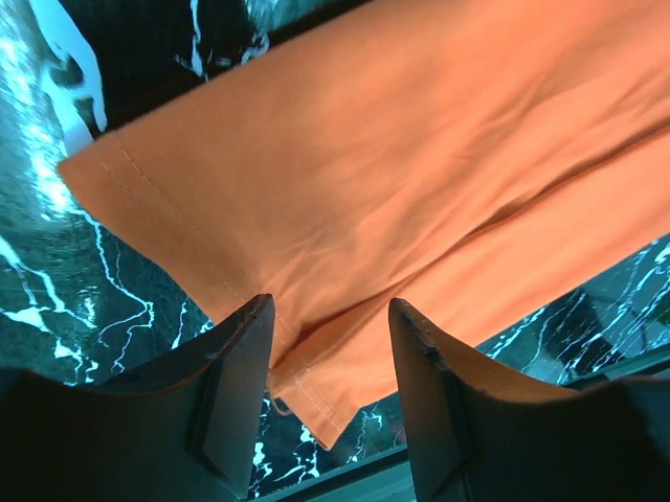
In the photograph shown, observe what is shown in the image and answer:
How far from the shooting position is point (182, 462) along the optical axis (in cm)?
6.6

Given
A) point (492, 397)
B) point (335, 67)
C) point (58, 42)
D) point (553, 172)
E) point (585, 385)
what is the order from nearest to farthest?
point (492, 397) < point (58, 42) < point (335, 67) < point (553, 172) < point (585, 385)

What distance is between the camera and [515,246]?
209mm

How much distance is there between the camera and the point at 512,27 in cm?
13.2

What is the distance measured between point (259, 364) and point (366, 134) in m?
0.081

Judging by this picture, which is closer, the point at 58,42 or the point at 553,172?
the point at 58,42

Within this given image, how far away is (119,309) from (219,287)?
1.39 inches

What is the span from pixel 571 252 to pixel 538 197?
6.1 centimetres

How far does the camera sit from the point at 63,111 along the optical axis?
0.100 m

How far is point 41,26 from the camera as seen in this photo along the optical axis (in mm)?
89

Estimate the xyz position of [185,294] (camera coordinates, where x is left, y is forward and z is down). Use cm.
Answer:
(5.7, 15.3, 1.5)

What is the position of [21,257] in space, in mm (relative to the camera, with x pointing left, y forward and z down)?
(93, 119, 1)

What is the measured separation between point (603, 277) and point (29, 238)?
1.102ft

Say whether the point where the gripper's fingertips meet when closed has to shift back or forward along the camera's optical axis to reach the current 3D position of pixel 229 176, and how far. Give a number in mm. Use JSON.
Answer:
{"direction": "back", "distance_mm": 25}

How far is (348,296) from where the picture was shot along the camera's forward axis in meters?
0.179

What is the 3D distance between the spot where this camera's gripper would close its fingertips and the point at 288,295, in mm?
24

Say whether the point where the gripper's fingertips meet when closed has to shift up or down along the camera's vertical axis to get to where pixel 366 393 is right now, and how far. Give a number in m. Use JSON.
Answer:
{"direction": "down", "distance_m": 0.062}

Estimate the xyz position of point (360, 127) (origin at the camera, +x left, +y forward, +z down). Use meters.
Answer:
(-0.008, 0.131, -0.041)

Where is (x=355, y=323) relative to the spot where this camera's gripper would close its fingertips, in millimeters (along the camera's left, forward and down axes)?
(-11, 39, 12)

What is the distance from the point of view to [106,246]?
5.01 inches

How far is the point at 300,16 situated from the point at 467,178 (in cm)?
9.0

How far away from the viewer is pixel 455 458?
6.9 cm

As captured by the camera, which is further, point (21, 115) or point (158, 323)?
point (158, 323)

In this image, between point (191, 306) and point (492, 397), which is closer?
point (492, 397)

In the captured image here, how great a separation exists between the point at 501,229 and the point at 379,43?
0.115 meters

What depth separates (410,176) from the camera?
6.06 inches

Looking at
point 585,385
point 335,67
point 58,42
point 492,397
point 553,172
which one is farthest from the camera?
point 585,385
